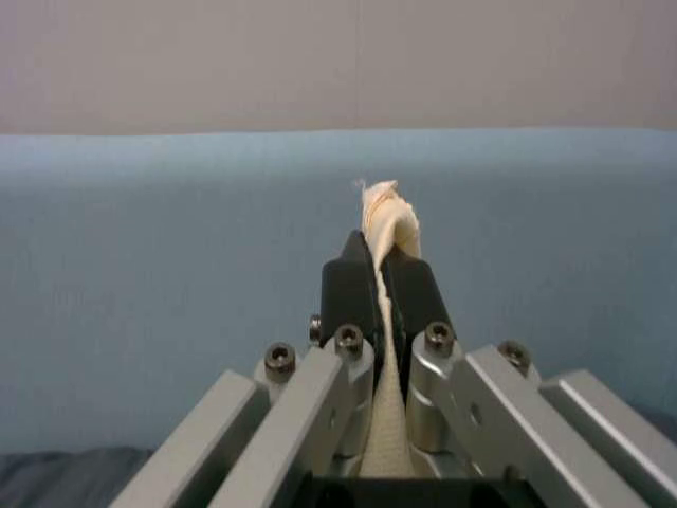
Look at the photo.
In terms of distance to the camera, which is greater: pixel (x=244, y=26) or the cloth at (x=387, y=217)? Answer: pixel (x=244, y=26)
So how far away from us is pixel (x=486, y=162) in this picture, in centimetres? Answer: 48.6 cm
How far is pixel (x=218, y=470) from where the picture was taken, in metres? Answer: 0.063 m
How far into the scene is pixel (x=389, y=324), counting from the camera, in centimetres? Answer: 10.5 cm
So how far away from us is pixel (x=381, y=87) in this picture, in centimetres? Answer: 57.2 cm
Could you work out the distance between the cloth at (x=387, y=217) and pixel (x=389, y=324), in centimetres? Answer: 3.7 cm
